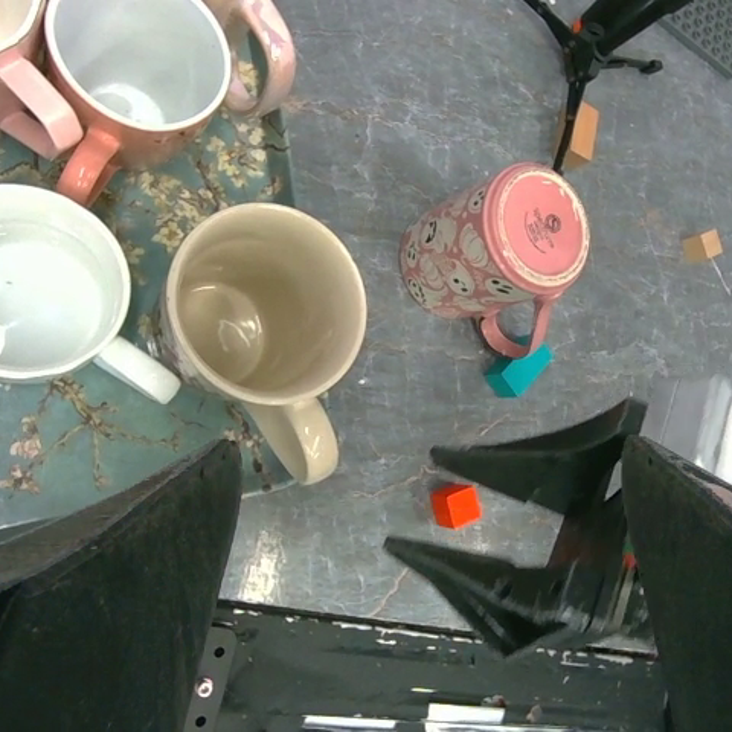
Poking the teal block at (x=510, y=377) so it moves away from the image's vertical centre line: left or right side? left
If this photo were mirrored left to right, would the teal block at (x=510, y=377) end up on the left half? yes
